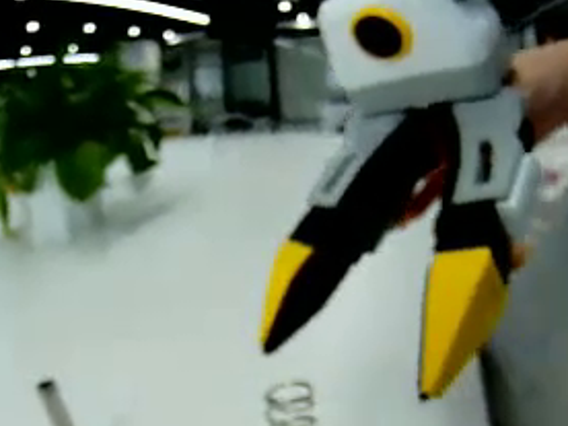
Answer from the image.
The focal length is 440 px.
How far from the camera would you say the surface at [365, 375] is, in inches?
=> About 10.8 inches.
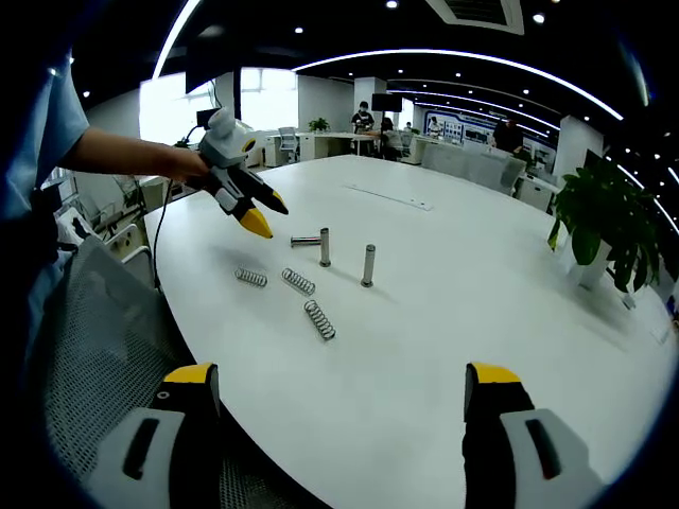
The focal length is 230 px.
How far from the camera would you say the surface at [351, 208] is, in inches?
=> About 20.8 inches.
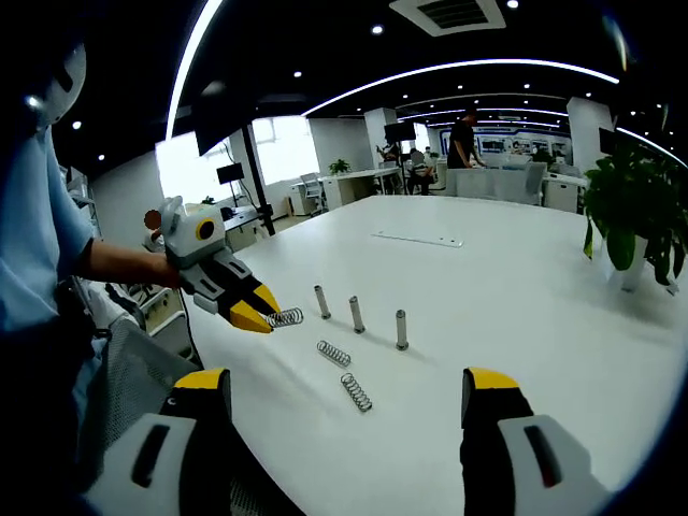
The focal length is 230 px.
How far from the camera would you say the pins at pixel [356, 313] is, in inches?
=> About 12.4 inches.
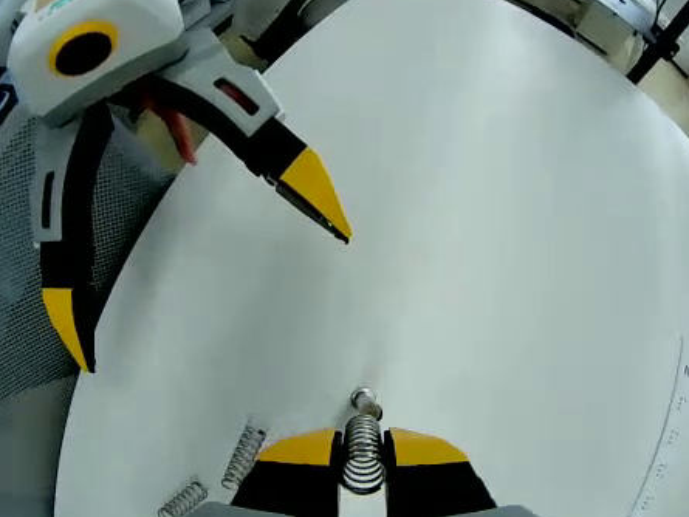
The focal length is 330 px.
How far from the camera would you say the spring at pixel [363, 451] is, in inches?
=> About 3.8 inches.
